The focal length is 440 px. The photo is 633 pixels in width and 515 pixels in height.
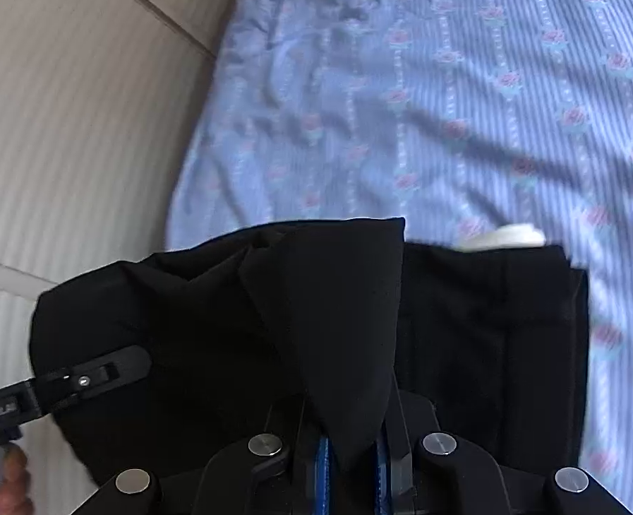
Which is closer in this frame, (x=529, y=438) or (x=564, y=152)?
(x=529, y=438)

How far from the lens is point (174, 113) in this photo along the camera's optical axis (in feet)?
4.105

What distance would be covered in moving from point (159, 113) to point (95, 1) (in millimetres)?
408

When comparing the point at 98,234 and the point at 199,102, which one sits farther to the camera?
the point at 199,102

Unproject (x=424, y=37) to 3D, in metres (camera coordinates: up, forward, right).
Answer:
(0.234, 0.408, 0.112)

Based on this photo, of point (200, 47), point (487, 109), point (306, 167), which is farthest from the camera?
point (200, 47)

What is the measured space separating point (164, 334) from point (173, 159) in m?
1.148

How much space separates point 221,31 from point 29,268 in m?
1.057

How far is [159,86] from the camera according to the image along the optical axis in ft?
3.917

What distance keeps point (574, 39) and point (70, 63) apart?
1129 mm

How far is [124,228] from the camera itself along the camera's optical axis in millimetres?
1097

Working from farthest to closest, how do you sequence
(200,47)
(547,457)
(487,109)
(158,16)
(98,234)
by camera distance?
(200,47) > (158,16) > (98,234) > (487,109) > (547,457)

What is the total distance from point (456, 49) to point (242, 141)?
0.284m

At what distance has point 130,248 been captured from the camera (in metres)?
1.115

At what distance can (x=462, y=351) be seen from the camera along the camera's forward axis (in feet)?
0.729

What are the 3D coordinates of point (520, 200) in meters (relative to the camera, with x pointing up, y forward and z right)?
(0.044, 0.312, 0.160)

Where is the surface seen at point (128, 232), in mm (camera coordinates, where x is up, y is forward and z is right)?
(64, 1109, -518)

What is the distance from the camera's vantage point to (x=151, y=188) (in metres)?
1.179

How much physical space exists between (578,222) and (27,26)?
1.209 meters

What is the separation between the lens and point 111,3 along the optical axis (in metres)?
1.010

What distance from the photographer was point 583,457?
233 mm

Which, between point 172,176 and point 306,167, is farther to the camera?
point 172,176

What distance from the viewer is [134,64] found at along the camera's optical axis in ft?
3.641
